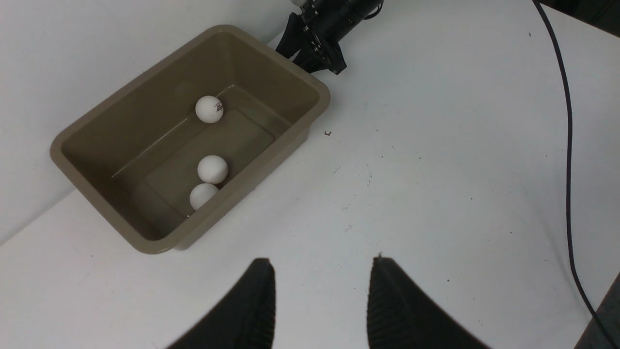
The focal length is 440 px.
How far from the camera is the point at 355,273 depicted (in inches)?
20.87

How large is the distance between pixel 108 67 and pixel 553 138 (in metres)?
0.607

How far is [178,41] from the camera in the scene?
2.003 feet

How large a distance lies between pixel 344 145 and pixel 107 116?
317mm

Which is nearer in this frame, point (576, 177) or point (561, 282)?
point (561, 282)

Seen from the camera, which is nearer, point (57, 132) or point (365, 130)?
point (57, 132)

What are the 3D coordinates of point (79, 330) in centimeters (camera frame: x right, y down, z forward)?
(-26.7, 17.4, 50.6)

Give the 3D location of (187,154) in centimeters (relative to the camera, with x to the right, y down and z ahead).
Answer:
(-17.9, -3.6, 62.9)

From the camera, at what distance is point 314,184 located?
597mm

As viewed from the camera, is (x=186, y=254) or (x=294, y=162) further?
(x=294, y=162)

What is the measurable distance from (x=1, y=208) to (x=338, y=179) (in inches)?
16.79

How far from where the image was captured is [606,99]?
661 millimetres

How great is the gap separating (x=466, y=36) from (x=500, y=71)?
0.090 meters

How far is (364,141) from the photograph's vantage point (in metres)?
0.632

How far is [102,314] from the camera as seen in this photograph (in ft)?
1.689

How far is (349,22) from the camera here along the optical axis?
0.592 meters

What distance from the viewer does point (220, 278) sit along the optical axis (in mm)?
532
